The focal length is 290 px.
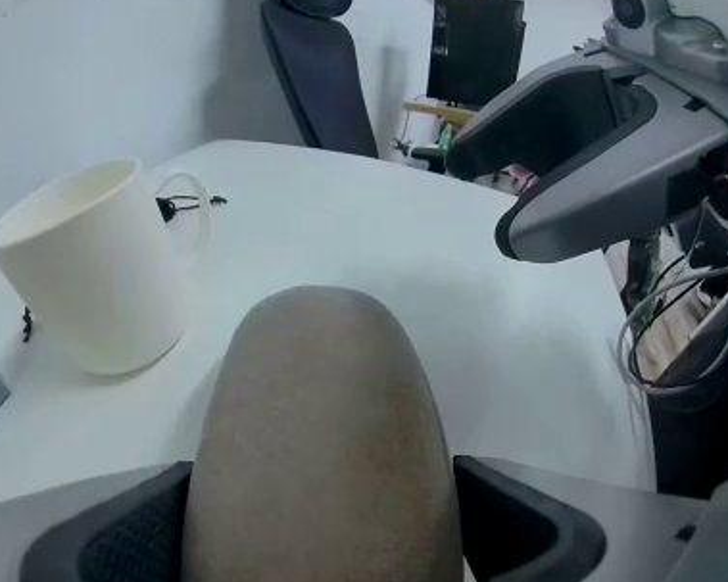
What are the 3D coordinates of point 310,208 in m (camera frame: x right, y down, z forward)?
(-0.052, -0.083, 0.281)

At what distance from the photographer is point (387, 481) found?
0.06 metres

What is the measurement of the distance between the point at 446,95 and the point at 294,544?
1410mm

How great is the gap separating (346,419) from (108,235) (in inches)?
4.55

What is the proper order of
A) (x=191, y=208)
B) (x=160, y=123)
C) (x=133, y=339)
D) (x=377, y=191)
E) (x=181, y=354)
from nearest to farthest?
(x=133, y=339), (x=181, y=354), (x=191, y=208), (x=377, y=191), (x=160, y=123)

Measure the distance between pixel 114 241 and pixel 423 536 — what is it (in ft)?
0.49

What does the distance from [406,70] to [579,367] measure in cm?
167.6

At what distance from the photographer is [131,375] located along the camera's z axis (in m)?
0.13

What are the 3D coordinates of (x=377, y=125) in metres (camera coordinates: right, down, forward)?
(0.071, -0.726, 1.204)

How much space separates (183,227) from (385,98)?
1.28m

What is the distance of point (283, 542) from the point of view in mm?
51

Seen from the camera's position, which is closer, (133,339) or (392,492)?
(392,492)

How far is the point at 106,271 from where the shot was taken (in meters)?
0.09

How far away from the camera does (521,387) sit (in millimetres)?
151

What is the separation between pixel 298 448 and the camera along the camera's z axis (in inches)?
2.66

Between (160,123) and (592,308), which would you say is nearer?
(592,308)

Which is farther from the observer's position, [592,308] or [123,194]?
[592,308]

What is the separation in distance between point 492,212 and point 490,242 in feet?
0.23

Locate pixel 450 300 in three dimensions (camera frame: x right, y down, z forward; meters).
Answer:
(0.060, 0.006, 0.199)

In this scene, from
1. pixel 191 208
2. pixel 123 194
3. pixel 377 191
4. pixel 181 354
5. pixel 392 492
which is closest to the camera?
pixel 392 492

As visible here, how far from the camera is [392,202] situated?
304 mm

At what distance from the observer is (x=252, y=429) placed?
7.3 centimetres

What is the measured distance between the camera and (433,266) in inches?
8.90
